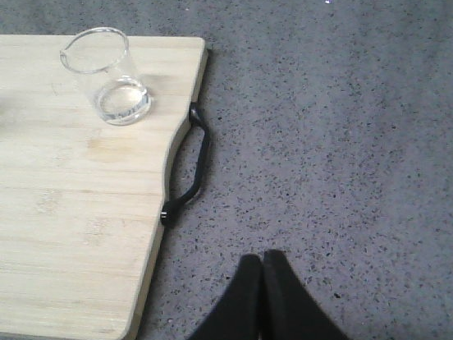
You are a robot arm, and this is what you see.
<question>Teleop here, how wide is the cup so I can set the jaws?</question>
<answer>44 millimetres</answer>
<question>What's the camera's distance to the cup?</question>
<answer>319 millimetres</answer>
